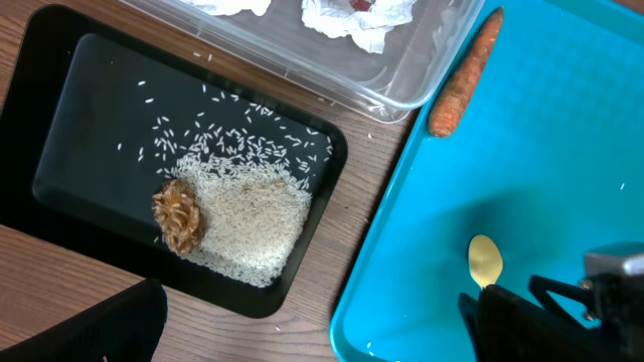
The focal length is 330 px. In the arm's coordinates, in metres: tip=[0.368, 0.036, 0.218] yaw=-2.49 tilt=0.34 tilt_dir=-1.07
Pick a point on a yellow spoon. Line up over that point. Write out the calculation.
Yellow spoon: pixel (484, 254)
Spot straight below the gripper: (309, 188)
Offset right in the image ≈ 0.177 m
Offset up in the image ≈ -0.067 m
Image right, in the arm's axes = (cos(yaw), sin(yaw)) = (cos(-2.49), sin(-2.49)) = (-0.795, -0.606)
Image up, in the arm's axes = (-sin(yaw), cos(yaw)) = (0.606, -0.795)
Move = offset right × image right + offset up × image up = 0.177 × (-0.795, -0.606) + (-0.067) × (0.606, -0.795) = (-0.181, -0.054) m
Goal = tip + move = (0.368, 0.036) + (-0.181, -0.054) = (0.187, -0.018) m
Length of the move = √((-0.181)² + (-0.054)²) = 0.189 m
Already lined up (within 0.02 m)? 0.189 ≥ 0.02, so no
